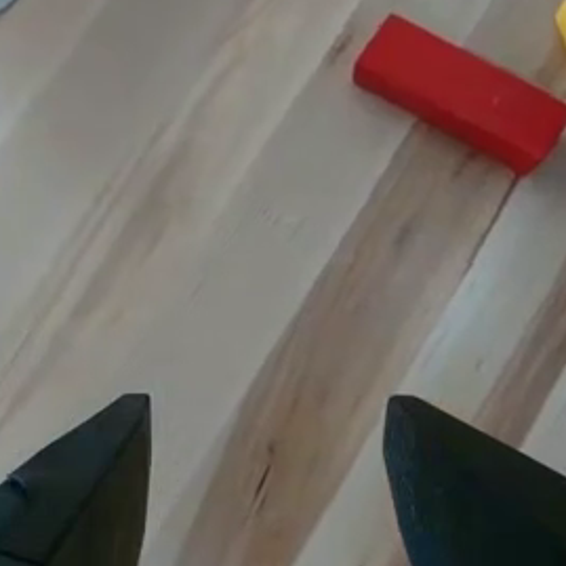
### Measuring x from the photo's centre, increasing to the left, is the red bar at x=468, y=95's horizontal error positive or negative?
negative

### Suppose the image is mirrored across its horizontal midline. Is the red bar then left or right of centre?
right

